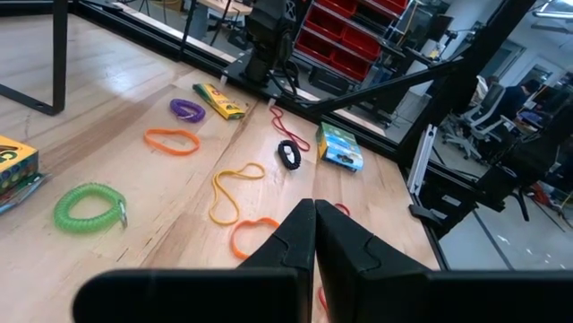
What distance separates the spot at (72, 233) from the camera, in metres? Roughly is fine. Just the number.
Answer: 0.22
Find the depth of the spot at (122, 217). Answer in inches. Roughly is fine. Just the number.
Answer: 10
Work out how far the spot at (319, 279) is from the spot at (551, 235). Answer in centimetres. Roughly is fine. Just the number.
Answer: 421
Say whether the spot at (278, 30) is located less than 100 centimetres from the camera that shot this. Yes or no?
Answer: yes
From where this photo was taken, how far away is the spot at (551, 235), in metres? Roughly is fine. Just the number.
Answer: 3.24
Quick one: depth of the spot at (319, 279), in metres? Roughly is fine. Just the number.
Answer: 0.29
